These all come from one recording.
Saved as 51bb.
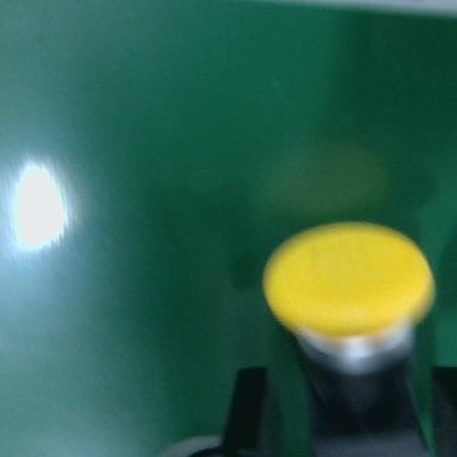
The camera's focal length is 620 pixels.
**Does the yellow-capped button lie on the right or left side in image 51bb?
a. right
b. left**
a

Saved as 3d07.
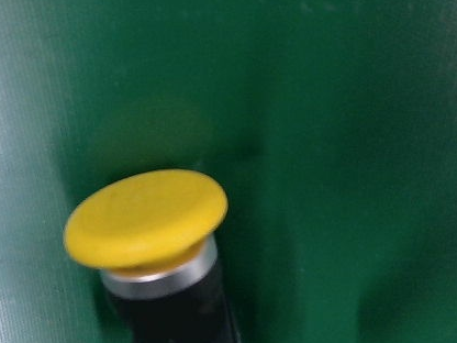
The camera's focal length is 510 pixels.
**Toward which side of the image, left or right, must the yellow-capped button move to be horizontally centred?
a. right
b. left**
a

